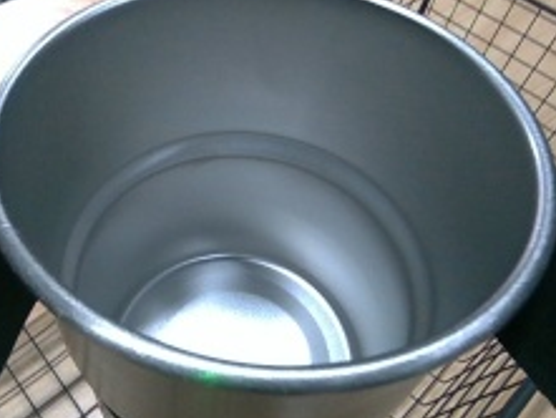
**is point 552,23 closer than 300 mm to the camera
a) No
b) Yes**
a) No

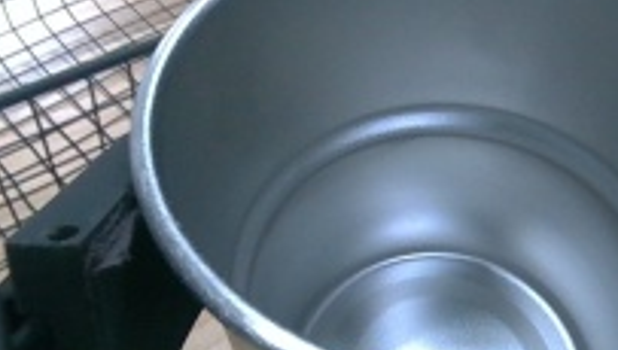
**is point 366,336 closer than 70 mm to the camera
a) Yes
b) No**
b) No

